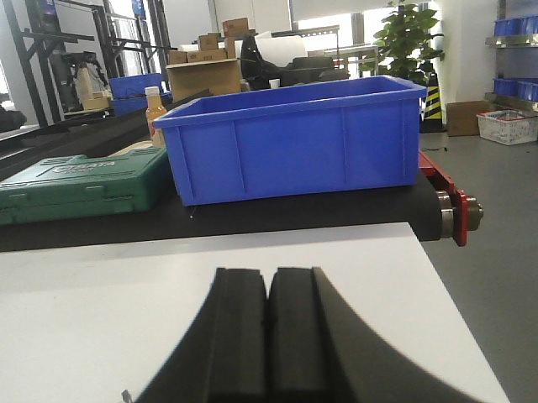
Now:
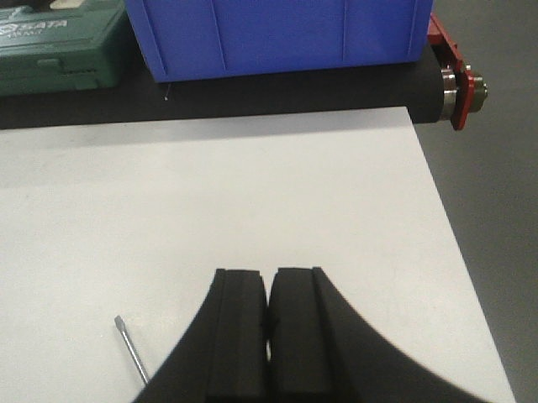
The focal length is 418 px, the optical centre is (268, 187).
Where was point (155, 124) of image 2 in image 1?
[179, 240]
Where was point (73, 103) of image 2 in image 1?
[109, 224]
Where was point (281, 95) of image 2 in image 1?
[293, 213]
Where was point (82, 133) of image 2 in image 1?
[113, 248]
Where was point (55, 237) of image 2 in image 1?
[74, 328]
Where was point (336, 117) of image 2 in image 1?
[344, 230]
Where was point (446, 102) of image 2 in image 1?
[444, 218]
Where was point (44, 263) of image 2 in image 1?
[60, 349]
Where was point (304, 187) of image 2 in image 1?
hidden
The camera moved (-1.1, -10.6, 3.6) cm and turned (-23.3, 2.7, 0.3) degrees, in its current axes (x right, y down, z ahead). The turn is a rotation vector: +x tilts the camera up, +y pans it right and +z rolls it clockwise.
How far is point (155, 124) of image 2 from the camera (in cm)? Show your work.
Same point in image 1: (179, 240)
Lens distortion: small
Without the rotation = (179, 240) rotated by (23.3, -2.7, -0.3) degrees = (155, 67)
Parallax in y = 67 - 124 = -57 px
Pixels from centre = 67 - 187 = -120 px
Depth = (focal length · move down - pixels from centre · move ahead) / parallax = (418 · (-10.6) - (-120) · 3.6) / (-57) = (-4430.8 - (-432)) / (-57) = -3998.8 / (-57) = 70.2 cm
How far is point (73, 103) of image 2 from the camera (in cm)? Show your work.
Same point in image 1: (109, 224)
Lens distortion: small
Without the rotation = (109, 224) rotated by (23.3, -2.7, -0.3) degrees = (77, 49)
Parallax in y = 49 - 103 = -54 px
Pixels from centre = 49 - 187 = -138 px
Depth = (focal length · move down - pixels from centre · move ahead) / parallax = (418 · (-10.6) - (-138) · 3.6) / (-54) = (-4430.8 - (-496.8)) / (-54) = -3934 / (-54) = 72.9 cm
